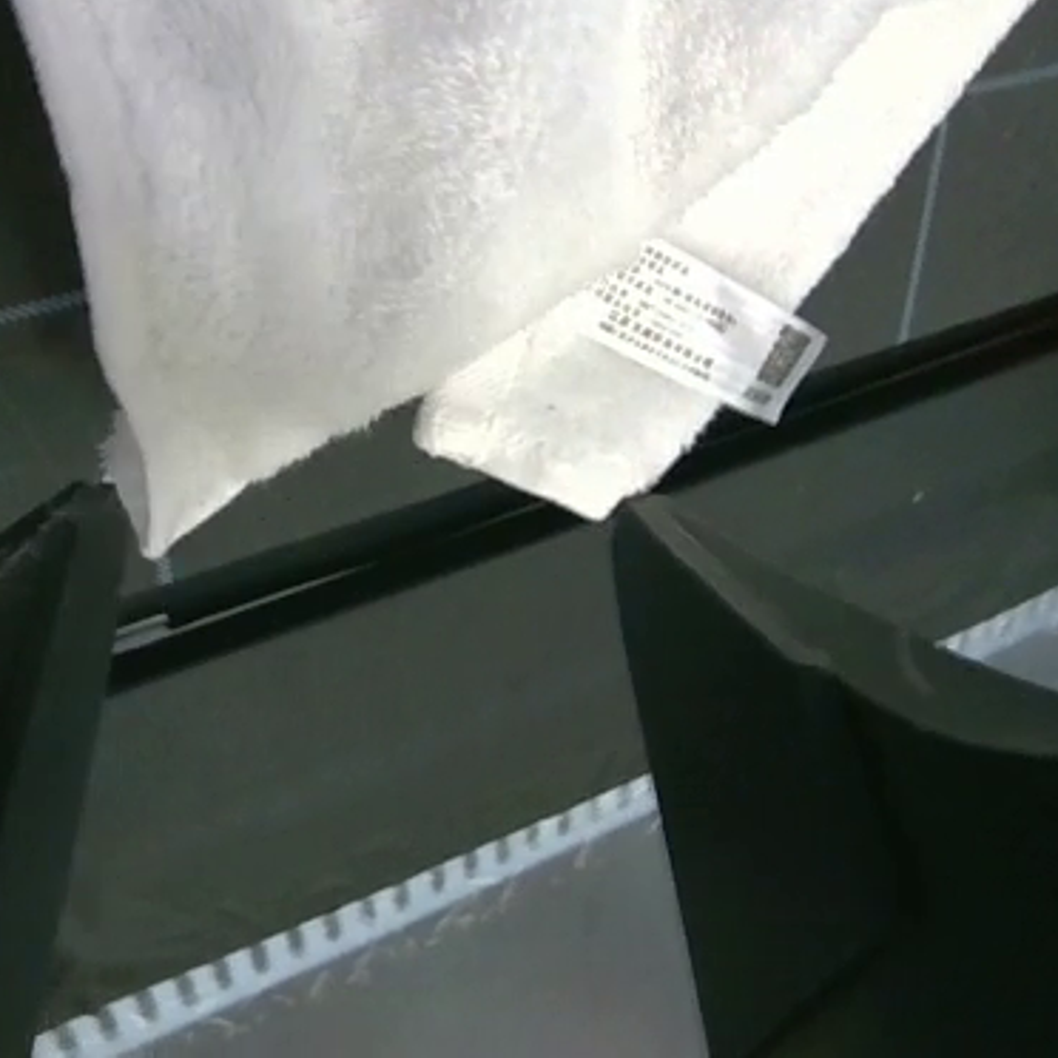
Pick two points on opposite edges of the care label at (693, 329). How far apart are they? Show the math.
Real span ≈ 2.6 cm
Edge pixels: (667, 376), (725, 276)
Apparent span = √((725 - 667)² + (376 - 276)²) = 116 px
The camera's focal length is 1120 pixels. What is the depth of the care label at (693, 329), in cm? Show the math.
Distance = focal length · real span / apparent span = 1120 · 2.6 / 116 = 25.1 cm
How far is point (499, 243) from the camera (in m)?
0.172
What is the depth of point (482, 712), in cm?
30.7
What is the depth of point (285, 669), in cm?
27.1
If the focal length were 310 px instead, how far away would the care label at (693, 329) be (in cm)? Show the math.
Distance = focal length · real span / apparent span = 310 · 2.6 / 116 = 6.9 cm
